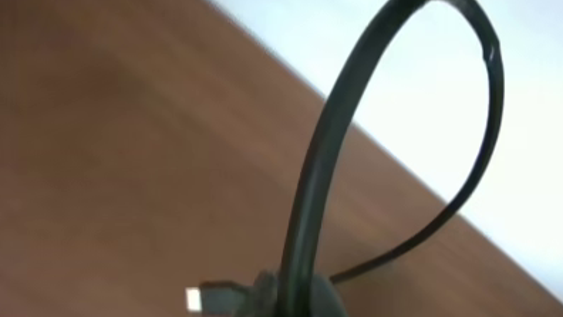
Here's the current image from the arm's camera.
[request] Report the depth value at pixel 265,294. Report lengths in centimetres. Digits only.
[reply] 8.3
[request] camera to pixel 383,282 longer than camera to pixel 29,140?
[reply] Yes.
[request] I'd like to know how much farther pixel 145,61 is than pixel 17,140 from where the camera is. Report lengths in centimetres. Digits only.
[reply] 8.9
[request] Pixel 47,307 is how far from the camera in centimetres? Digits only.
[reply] 41.7
